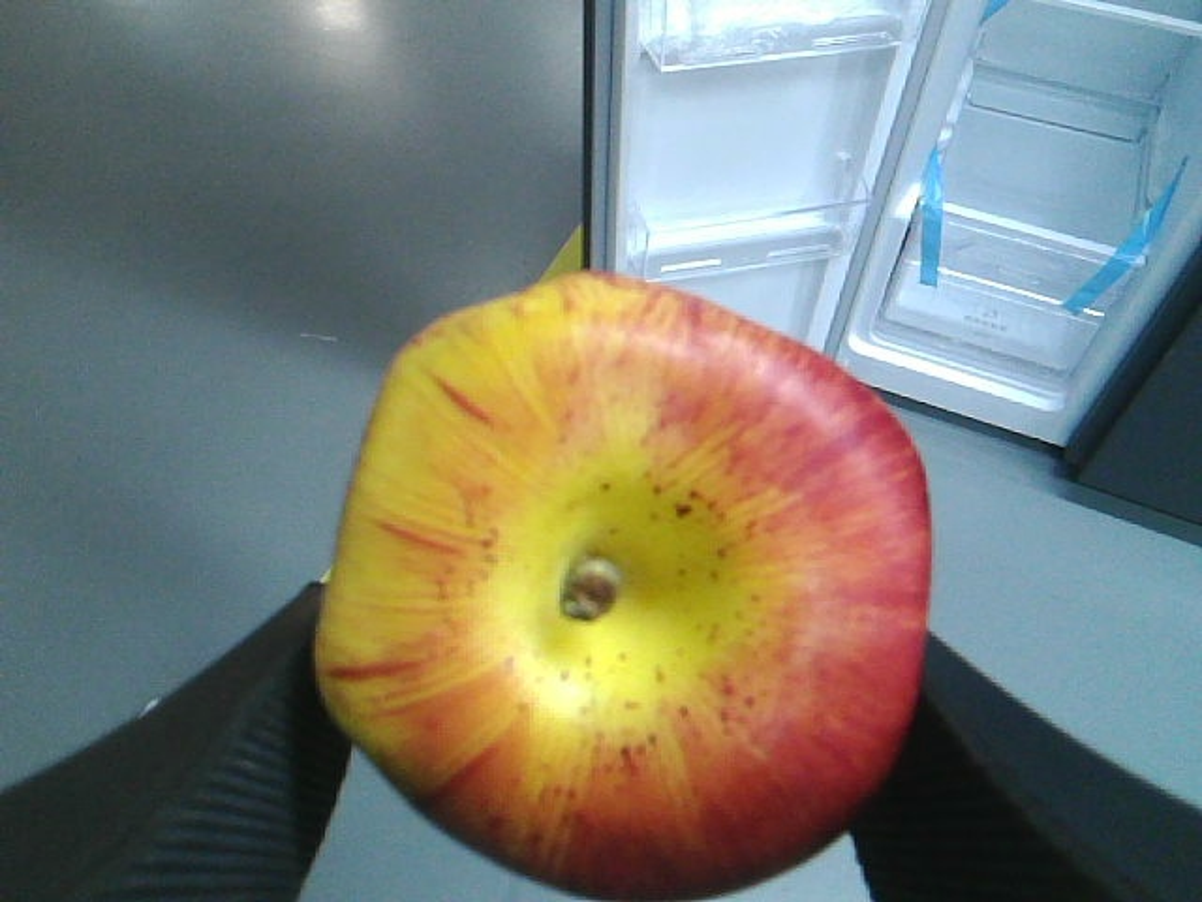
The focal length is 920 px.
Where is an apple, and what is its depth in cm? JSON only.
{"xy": [624, 628], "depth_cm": 9.8}
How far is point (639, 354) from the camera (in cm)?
10.0
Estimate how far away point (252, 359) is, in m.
1.566
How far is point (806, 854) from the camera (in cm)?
9.5
